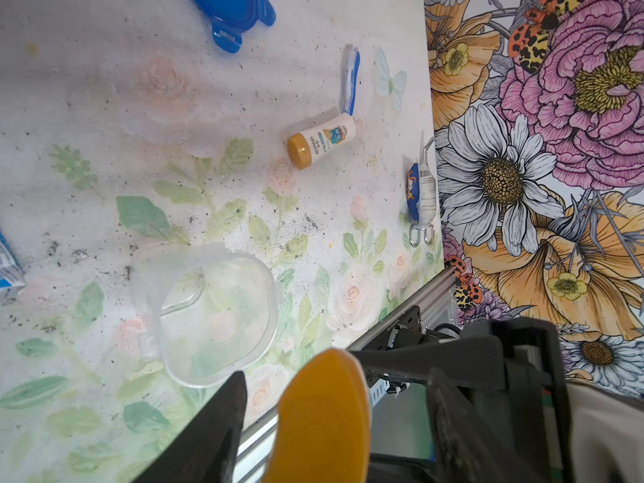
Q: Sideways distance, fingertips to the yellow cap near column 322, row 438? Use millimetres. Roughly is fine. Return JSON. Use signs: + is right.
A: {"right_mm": -4}
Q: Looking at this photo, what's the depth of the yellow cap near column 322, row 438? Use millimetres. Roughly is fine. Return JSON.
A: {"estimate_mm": 65}
